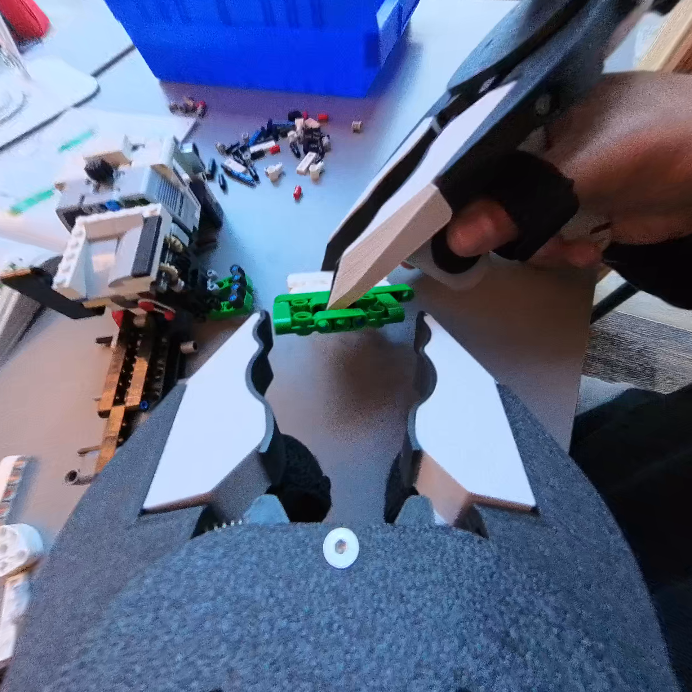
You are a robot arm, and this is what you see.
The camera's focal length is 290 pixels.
- Say the depth of the point at (x=566, y=647).
- ~0.040 m
- closer to camera: the point at (x=428, y=191) or the point at (x=172, y=49)?
- the point at (x=428, y=191)
- What is the distance between the point at (x=205, y=467) and the point at (x=566, y=647), measured point to point?
- ~0.069 m
- I want to know how far the point at (x=440, y=493) is from the camera.
- ~0.067 m
- How much farther away does the point at (x=356, y=146) sit than the point at (x=367, y=416)?
- ~0.101 m
- If I'm looking through this camera, how far away is the point at (x=205, y=467)?
- ~0.067 m
